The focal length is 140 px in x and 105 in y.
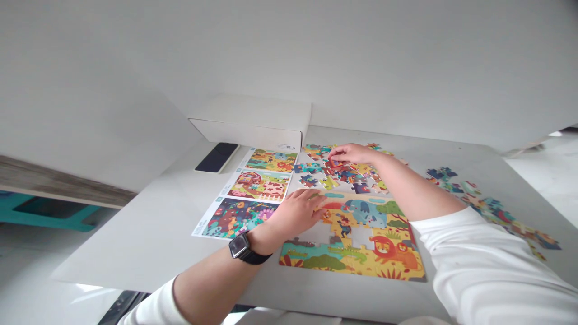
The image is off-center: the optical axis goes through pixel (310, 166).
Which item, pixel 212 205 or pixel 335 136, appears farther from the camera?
pixel 335 136

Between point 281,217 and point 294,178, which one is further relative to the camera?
point 294,178

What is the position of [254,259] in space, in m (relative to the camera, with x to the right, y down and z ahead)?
(-0.094, 0.206, 0.237)

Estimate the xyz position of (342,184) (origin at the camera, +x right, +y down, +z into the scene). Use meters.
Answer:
(0.102, 0.075, 0.447)

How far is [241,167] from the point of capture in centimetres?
46.3

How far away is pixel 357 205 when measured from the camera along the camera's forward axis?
403 mm

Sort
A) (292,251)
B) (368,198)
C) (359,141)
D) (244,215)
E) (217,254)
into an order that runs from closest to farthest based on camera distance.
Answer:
(217,254)
(292,251)
(244,215)
(368,198)
(359,141)

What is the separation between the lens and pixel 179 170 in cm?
45.1

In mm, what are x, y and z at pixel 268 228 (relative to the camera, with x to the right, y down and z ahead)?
(-79, 154, 270)

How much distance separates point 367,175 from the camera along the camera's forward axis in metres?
0.48

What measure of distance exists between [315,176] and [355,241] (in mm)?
248

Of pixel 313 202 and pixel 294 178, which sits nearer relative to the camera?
pixel 313 202

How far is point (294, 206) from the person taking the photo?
303 mm

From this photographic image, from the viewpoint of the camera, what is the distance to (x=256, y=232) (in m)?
0.26

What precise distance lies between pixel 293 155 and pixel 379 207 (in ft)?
1.14

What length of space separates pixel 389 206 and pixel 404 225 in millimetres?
68

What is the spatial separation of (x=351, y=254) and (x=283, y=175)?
321 millimetres

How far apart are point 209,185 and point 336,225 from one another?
390 millimetres

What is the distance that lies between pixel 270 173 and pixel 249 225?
19.9 cm

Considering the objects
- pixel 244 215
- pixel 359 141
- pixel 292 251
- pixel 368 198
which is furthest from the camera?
pixel 359 141

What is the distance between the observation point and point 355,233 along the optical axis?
13.94 inches

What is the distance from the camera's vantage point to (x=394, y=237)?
14.06 inches

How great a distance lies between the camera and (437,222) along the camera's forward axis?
0.28m
